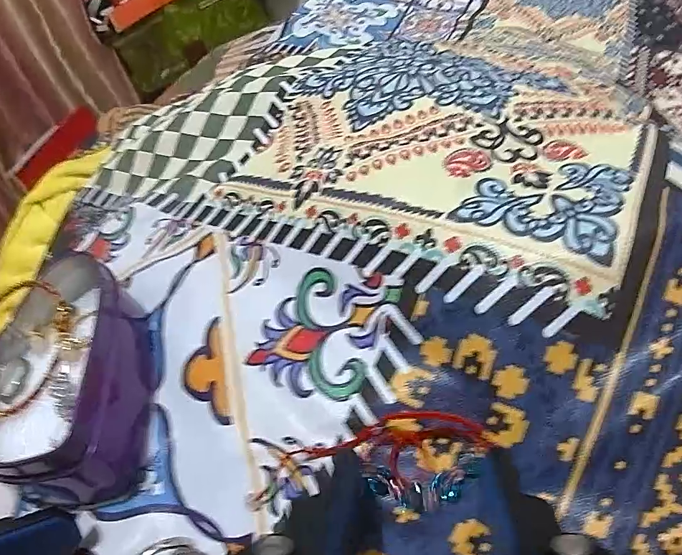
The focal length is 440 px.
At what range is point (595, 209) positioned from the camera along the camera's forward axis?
0.12 metres

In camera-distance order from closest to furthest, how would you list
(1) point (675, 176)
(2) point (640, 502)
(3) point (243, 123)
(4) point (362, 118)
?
(2) point (640, 502), (1) point (675, 176), (4) point (362, 118), (3) point (243, 123)

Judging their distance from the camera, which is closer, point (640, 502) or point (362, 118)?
point (640, 502)

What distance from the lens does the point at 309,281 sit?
155 millimetres

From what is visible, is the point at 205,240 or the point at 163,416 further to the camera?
the point at 205,240

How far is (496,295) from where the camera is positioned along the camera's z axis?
118 mm

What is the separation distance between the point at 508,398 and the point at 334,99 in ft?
0.51

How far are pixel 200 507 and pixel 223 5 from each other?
1.67 metres

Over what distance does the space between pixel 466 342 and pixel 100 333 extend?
4.60 inches

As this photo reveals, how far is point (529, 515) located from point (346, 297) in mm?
88

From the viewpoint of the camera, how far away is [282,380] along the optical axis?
0.458 ft

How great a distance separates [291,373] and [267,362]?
0.01 metres

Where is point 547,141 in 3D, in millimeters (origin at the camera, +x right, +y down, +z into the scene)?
(75, -55, 150)

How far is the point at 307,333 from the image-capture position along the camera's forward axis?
146 millimetres

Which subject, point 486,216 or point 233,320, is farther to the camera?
point 233,320

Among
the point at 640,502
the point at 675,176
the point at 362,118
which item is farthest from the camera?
the point at 362,118

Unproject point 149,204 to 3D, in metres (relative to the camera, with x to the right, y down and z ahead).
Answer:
(-0.100, -0.041, 0.214)

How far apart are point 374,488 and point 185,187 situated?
0.17m

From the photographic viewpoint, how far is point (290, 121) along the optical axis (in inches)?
8.14

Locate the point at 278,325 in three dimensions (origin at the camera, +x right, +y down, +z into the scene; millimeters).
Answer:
(-22, 16, 152)

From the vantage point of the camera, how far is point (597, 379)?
10.2cm

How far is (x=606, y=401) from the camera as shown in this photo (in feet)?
0.32

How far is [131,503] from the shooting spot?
124mm
